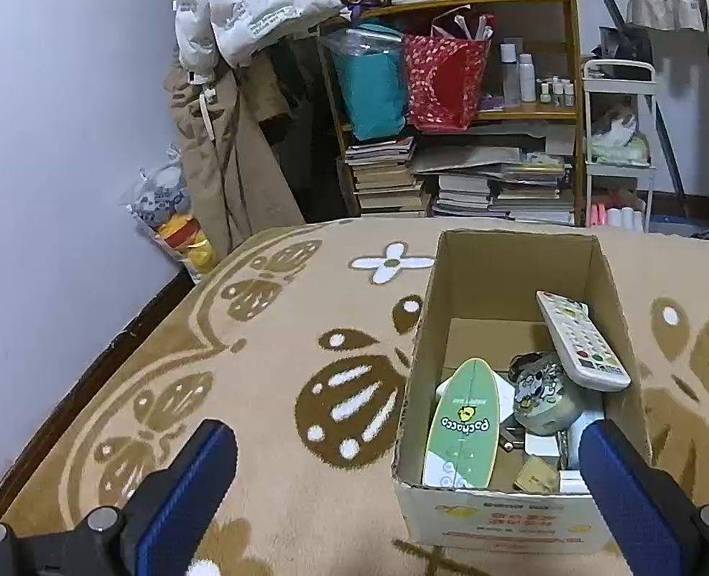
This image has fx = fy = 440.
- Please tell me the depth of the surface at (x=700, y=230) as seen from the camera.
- The surface at (x=700, y=230) has a depth from the camera of 1123 mm.
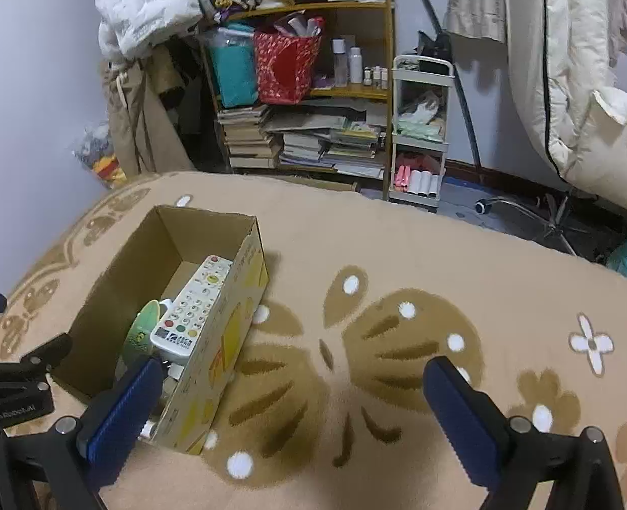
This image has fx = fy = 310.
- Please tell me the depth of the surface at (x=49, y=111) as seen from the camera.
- The surface at (x=49, y=111) has a depth from the camera of 847 mm.
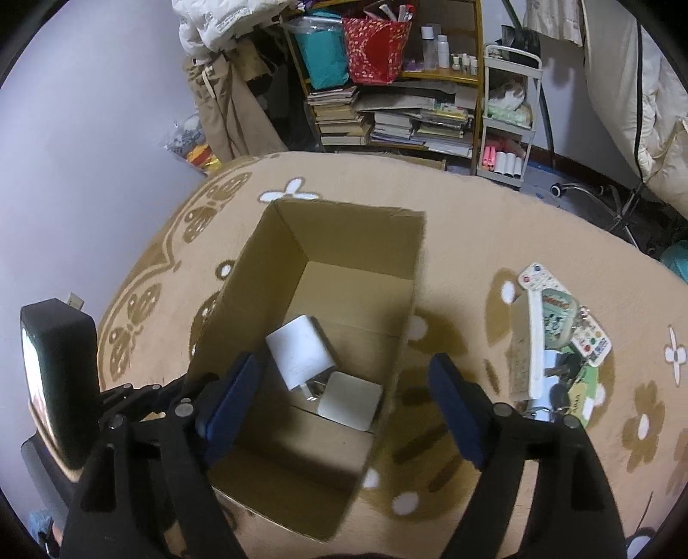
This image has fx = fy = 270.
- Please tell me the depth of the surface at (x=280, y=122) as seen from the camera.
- The surface at (x=280, y=122) has a depth from the camera of 1050 mm.
